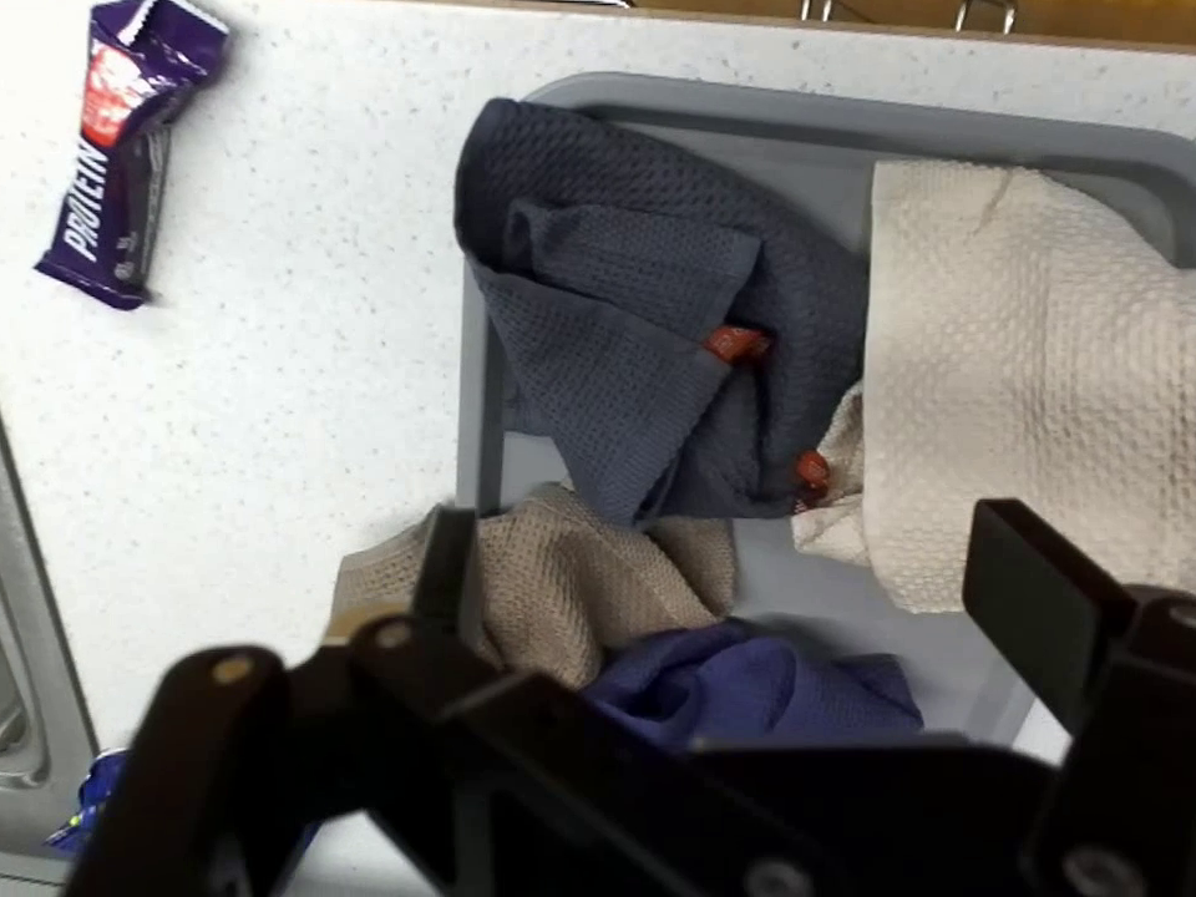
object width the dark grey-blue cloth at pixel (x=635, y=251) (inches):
6
